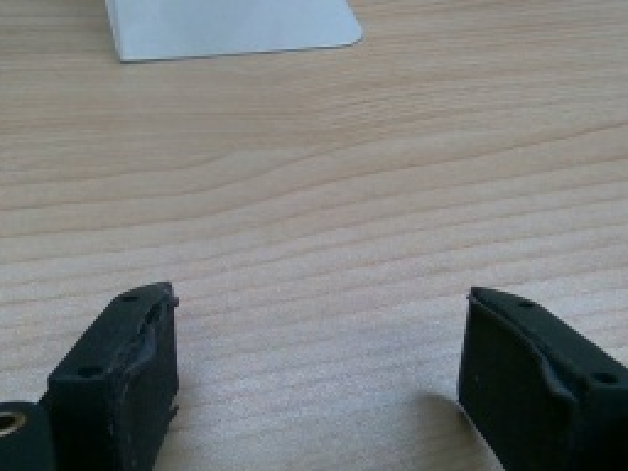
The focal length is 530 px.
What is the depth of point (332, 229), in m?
0.134
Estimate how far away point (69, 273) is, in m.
0.123
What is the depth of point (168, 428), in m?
0.102
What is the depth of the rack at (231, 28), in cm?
18.2
